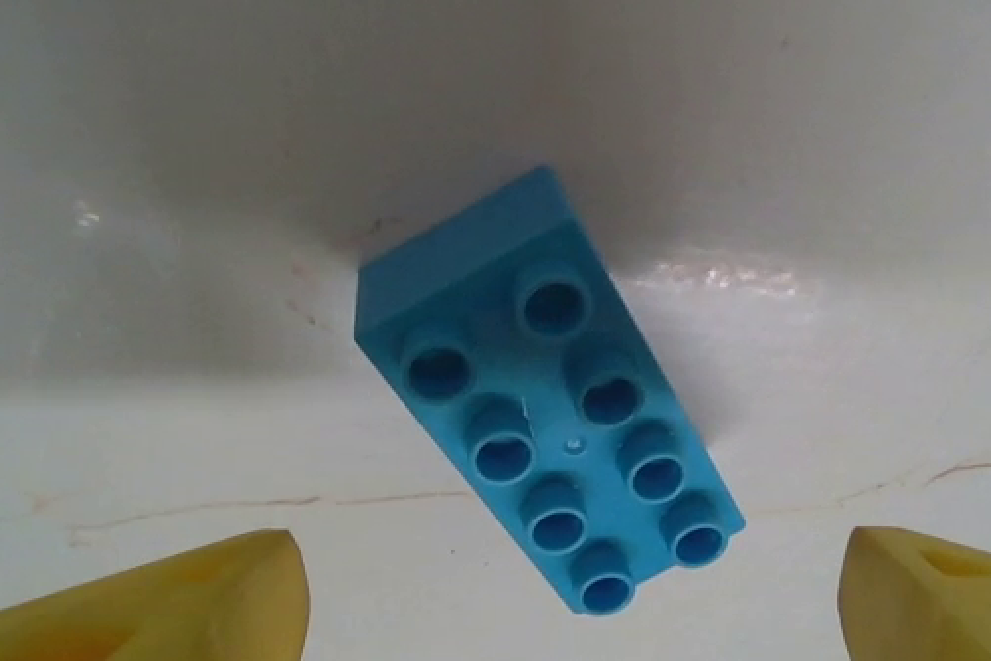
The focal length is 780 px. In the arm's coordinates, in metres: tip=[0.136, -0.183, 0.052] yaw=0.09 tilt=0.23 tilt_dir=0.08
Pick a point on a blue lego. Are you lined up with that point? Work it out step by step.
Blue lego: pixel (493, 319)
Where the gripper would land: (544, 481)
Offset right in the image ≈ -0.006 m
Offset up in the image ≈ 0.026 m
Image right, in the arm's axes = (cos(yaw), sin(yaw)) = (cos(0.09), sin(0.09)) = (0.996, 0.090)
Image up, in the arm's axes = (-sin(yaw), cos(yaw)) = (-0.090, 0.996)
Move = offset right × image right + offset up × image up = -0.006 × (0.996, 0.090) + 0.026 × (-0.090, 0.996) = (-0.008, 0.025) m
Goal = tip + move = (0.136, -0.183) + (-0.008, 0.025) = (0.128, -0.158) m
Distance to move = √((-0.008)² + 0.025²) = 0.026 m
Lined up (within 0.02 m)? 0.026 ≥ 0.02, so no
